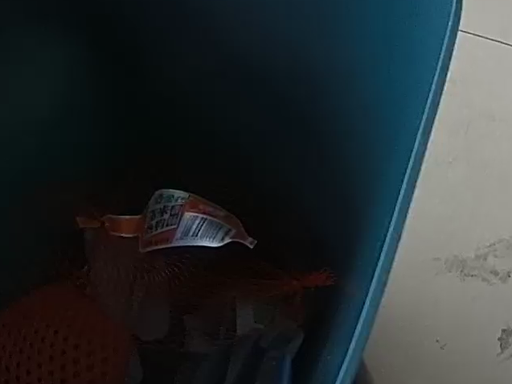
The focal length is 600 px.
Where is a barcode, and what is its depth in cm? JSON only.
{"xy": [198, 229], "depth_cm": 28.9}
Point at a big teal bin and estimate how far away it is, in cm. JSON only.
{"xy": [78, 14], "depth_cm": 23.5}
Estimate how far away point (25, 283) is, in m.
0.300
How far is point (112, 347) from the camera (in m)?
0.309
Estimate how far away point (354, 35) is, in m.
0.197
